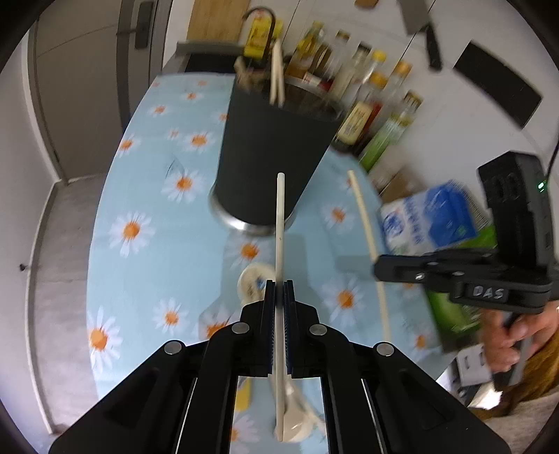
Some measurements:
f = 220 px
- How far is the point at (189, 299) from me, looking through this camera?
a. 5.3 centimetres
b. 10.4 centimetres
c. 39.1 centimetres
d. 20.2 centimetres
- d. 20.2 centimetres
- What's the depth of the point at (128, 86) in this frame?
a. 73.7 centimetres
b. 127.6 centimetres
- a. 73.7 centimetres
- Say which is more distant from the camera: the point at (301, 56) or the point at (170, 194).
a. the point at (301, 56)
b. the point at (170, 194)
- a. the point at (301, 56)
- How far apart are the point at (170, 194) and the point at (301, 56) in real space, point to point?
a. 110.1 centimetres
b. 57.8 centimetres
c. 209.8 centimetres
d. 30.3 centimetres
- b. 57.8 centimetres
